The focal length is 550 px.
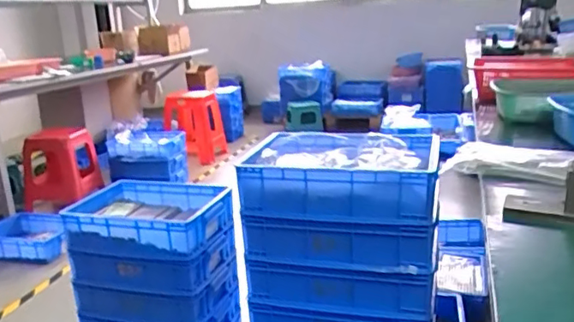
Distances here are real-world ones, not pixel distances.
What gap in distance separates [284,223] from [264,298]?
193 mm

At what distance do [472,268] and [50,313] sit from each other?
1643mm

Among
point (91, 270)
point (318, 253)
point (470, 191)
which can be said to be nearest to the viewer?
point (318, 253)

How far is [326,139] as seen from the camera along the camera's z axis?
52.98 inches

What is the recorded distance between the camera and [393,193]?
104.1 cm

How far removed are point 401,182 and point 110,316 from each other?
94.0cm

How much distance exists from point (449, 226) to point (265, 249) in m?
1.37

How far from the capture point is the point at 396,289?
1.10 metres

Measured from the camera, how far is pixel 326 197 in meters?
1.08

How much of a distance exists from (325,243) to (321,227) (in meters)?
0.04

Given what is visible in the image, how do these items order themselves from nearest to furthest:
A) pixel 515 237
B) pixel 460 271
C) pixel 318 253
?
1. pixel 515 237
2. pixel 318 253
3. pixel 460 271

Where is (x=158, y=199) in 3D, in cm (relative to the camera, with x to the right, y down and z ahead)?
(-40.4, 12.0, 170.9)

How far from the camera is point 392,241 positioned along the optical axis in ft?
3.50

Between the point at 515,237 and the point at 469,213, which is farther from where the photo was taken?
the point at 469,213

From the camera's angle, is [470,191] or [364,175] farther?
[470,191]

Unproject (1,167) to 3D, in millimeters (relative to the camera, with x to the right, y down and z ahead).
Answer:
(-1368, 31, 2610)

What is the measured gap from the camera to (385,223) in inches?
41.64

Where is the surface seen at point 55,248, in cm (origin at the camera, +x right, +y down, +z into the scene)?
(-99.8, 37.8, 234.8)

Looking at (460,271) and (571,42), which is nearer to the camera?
(571,42)

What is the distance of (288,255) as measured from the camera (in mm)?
1142

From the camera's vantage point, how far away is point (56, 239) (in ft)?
7.86

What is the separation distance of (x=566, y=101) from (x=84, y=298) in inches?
51.06

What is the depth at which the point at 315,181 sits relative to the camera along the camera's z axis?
1.08m
